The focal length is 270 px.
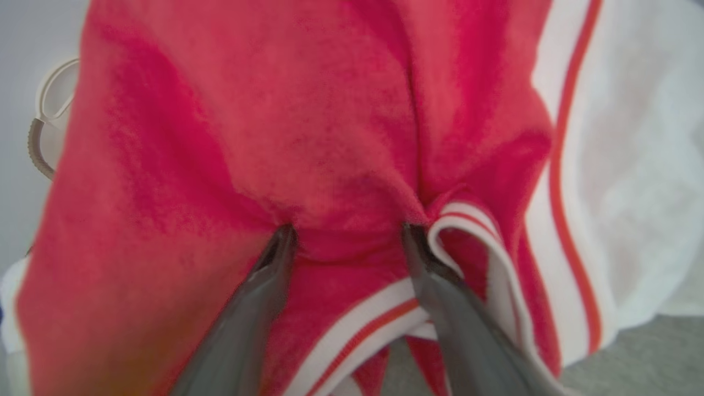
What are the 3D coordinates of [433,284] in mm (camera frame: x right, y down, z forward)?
(24, 27, 77)

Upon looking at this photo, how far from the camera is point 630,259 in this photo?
92 mm

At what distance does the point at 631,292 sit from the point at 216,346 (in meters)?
0.130

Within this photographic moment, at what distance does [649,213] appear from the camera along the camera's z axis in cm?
9.4

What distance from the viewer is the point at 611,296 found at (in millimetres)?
87

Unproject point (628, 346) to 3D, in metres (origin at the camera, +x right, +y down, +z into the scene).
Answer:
(0.091, 0.051, 0.081)

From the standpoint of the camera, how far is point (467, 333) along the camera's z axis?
2.51 inches

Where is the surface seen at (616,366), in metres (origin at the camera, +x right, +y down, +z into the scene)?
(0.086, 0.057, 0.080)

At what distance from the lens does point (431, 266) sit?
8.1 cm

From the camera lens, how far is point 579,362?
3.19 inches

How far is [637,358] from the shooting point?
0.079 m

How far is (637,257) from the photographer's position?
91 mm

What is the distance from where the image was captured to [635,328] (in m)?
0.082
